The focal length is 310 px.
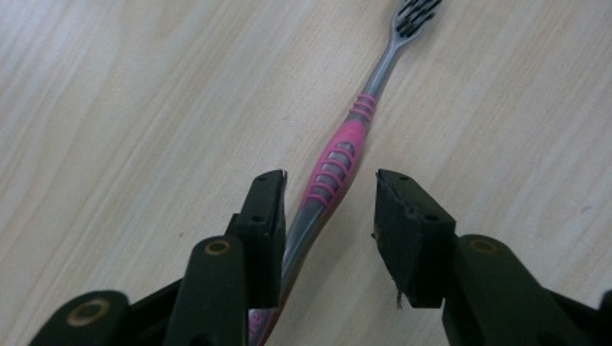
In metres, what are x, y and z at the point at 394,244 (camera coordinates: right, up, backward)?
(0.024, -0.019, -0.084)

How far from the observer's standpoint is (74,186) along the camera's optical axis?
143 millimetres

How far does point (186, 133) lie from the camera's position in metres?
0.14

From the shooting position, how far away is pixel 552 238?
11.6cm

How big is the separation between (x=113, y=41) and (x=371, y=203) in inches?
5.50

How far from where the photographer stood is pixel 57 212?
14.4 cm

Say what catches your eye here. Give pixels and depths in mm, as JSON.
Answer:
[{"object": "toothbrush", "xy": [339, 162], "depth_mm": 123}]

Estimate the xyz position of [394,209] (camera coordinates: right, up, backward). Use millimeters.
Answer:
(24, -10, -83)

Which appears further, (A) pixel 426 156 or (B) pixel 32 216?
(B) pixel 32 216

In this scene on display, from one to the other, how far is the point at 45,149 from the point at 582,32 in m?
0.23

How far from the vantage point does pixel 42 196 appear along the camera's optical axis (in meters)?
0.14

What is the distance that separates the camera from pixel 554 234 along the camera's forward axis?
0.12 metres

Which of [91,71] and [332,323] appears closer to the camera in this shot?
[332,323]

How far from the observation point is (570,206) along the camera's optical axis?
0.382ft

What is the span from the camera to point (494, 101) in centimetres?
12.2

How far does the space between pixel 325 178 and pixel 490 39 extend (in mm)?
86

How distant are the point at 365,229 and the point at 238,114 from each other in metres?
0.07
